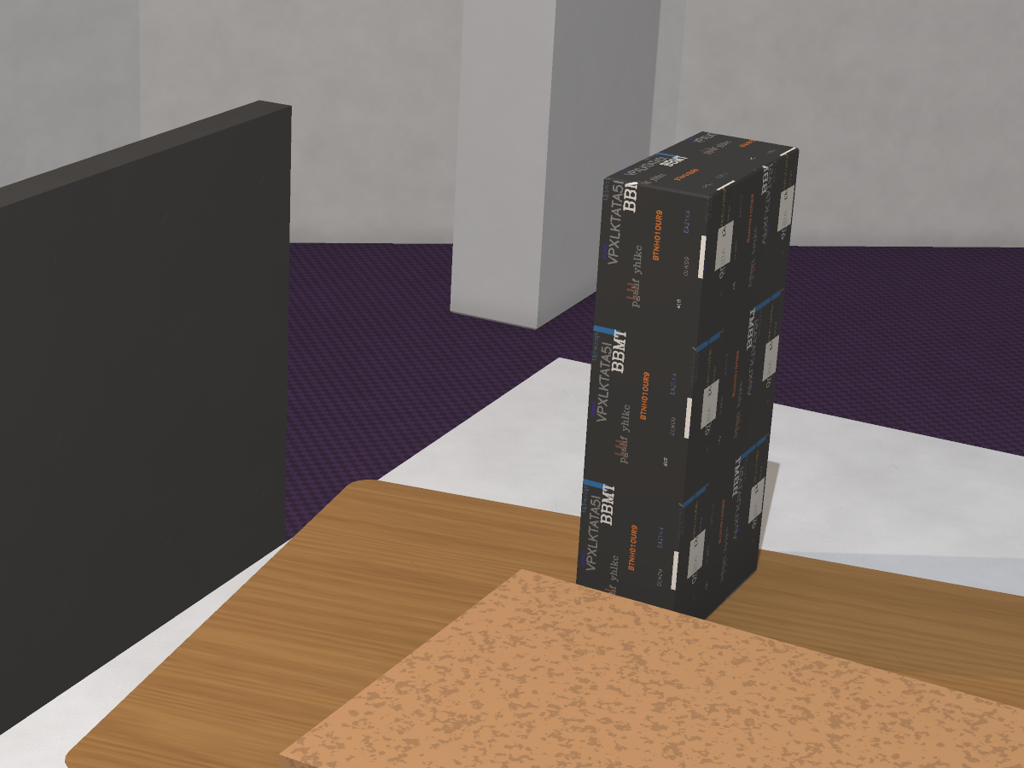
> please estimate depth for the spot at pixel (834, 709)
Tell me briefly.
The depth of the spot at pixel (834, 709) is 65 centimetres.
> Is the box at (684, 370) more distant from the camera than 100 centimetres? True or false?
false
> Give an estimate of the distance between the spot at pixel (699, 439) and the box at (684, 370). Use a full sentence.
distance from the spot at pixel (699, 439) to the box at (684, 370) is roughly 3 centimetres
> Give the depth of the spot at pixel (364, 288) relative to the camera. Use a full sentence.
In this image, the depth of the spot at pixel (364, 288) is roughly 349 centimetres.
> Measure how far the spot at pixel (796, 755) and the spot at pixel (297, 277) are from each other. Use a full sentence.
The spot at pixel (796, 755) and the spot at pixel (297, 277) sit about 295 centimetres from each other.
